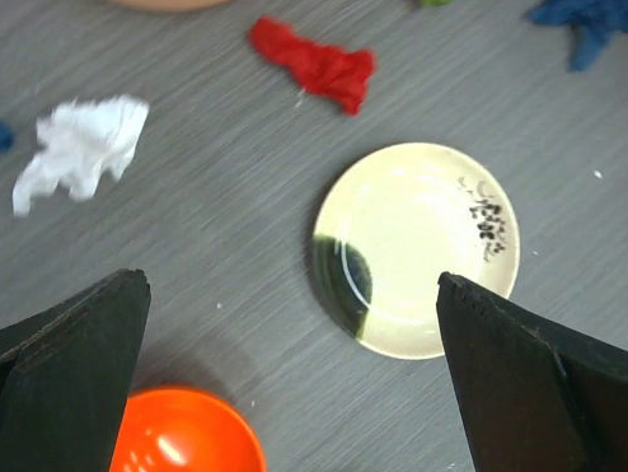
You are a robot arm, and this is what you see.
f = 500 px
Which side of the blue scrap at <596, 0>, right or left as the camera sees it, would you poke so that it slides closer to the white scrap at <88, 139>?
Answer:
right
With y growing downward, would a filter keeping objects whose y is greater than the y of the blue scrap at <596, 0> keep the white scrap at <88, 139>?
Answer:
yes
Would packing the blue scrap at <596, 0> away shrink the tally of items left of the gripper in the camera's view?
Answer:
no
